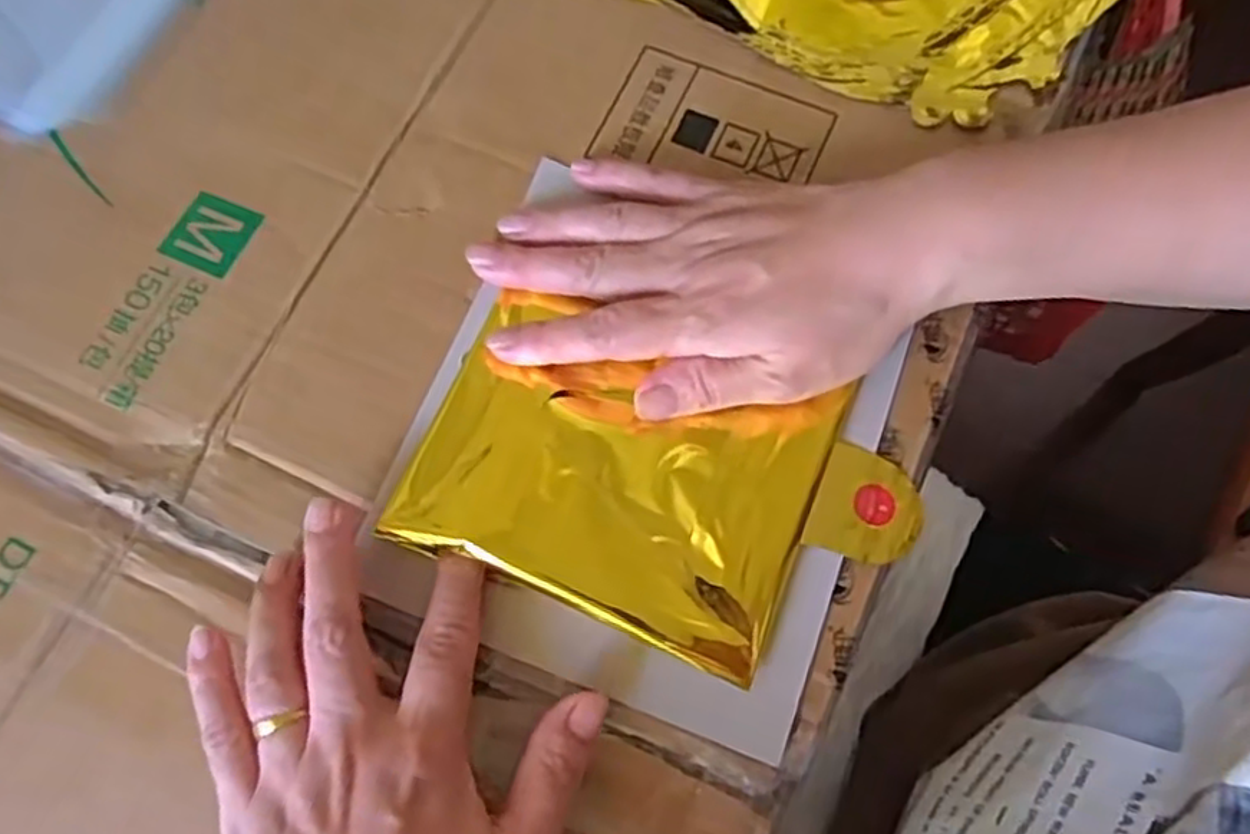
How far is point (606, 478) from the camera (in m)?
0.32
